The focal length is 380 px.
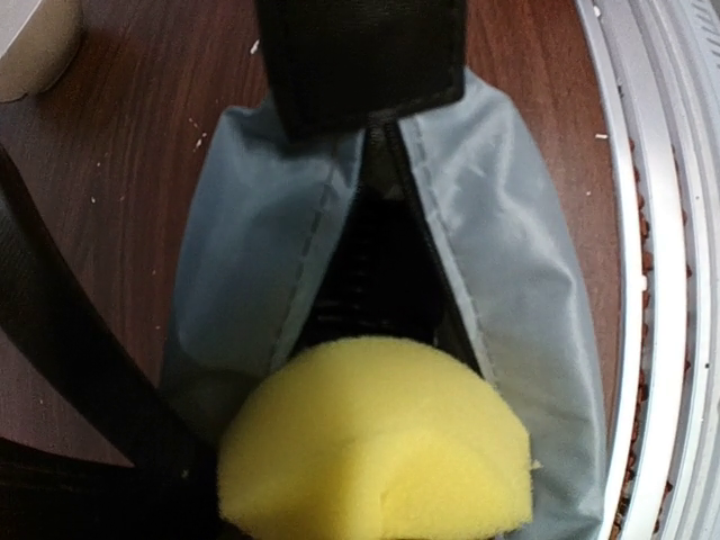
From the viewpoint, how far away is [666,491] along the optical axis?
0.436ft

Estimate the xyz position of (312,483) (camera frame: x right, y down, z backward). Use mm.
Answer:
(-8, 29, -49)

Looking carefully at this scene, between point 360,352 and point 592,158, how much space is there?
155mm

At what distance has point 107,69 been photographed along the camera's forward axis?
184mm

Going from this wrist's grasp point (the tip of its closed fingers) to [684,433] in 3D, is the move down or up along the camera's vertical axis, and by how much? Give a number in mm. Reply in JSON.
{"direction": "down", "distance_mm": 24}

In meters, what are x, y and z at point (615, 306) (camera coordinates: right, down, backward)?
(0.111, 0.011, -0.146)

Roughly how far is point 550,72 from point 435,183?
0.150m

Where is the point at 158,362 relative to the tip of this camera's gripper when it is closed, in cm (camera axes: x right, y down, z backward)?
(-10.4, -1.3, -6.8)

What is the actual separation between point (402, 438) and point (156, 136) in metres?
0.199

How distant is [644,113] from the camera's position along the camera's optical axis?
151 mm

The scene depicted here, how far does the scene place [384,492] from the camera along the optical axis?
4.9cm

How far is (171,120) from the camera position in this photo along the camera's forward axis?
0.173 m

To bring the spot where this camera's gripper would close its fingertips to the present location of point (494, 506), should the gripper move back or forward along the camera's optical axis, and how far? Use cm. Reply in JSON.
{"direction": "back", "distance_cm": 4.2}

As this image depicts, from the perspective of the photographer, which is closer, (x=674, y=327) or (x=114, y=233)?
(x=674, y=327)

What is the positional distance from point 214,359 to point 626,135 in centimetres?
20.0

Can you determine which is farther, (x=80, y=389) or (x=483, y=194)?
(x=483, y=194)

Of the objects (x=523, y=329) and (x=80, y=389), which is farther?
(x=523, y=329)

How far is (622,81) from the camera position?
15.3 centimetres

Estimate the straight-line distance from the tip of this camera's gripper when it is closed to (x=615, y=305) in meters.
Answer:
0.129

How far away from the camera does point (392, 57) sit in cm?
5.0

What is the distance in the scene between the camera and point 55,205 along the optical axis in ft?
0.583

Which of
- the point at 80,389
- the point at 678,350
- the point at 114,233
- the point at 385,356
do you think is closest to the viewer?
the point at 80,389

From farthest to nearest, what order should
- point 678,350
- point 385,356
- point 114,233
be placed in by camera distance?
point 114,233
point 678,350
point 385,356

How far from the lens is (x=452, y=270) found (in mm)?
70

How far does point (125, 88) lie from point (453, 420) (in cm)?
25.0

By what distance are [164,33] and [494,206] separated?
241mm

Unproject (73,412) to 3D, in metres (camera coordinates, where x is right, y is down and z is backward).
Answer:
(-0.172, 0.076, -0.164)
